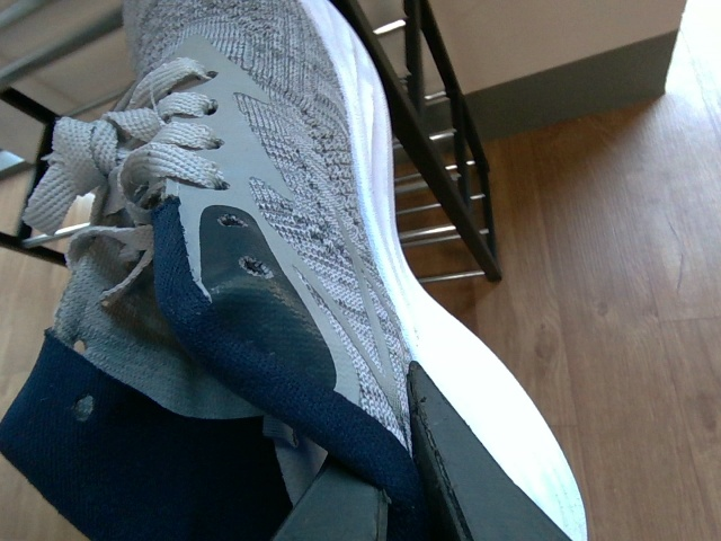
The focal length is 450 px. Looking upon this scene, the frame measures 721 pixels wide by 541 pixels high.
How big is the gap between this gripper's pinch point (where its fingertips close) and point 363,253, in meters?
0.030

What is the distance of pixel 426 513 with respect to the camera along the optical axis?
70 millimetres

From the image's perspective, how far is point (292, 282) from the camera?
0.077 meters

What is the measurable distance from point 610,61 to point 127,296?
647 millimetres

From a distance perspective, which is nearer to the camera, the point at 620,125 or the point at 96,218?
the point at 96,218

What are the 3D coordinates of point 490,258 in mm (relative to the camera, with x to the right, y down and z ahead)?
(156, -21, 539)

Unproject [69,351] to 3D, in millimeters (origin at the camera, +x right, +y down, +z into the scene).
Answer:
(-65, 17, 98)

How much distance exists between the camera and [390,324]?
9.3 centimetres

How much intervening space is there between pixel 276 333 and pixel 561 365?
0.602 metres

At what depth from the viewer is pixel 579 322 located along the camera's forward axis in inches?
23.59

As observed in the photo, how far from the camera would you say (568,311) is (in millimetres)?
611

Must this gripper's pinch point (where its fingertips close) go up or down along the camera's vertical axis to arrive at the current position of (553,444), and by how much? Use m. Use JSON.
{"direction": "down", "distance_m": 0.023}

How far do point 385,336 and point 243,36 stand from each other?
102 mm

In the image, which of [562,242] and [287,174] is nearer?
[287,174]

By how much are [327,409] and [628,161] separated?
73.4 centimetres

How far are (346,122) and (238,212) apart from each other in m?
0.065

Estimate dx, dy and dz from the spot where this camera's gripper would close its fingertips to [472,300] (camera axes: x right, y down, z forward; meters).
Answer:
(0.160, 0.014, 0.573)

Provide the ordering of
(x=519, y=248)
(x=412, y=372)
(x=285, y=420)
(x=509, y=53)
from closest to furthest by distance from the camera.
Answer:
(x=285, y=420) < (x=412, y=372) < (x=509, y=53) < (x=519, y=248)

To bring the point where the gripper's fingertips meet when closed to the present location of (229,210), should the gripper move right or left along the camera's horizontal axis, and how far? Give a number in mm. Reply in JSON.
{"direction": "left", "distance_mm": 32}

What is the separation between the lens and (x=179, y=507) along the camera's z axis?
0.105 meters

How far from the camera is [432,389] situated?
3.35 inches

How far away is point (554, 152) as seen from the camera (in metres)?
0.700

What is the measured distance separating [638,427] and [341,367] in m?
0.593

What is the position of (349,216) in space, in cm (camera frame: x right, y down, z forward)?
(-0.3, -1.5, 11.2)

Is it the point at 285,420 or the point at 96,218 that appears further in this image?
the point at 96,218

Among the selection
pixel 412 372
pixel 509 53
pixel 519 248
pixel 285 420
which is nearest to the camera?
pixel 285 420

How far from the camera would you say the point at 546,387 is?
588 millimetres
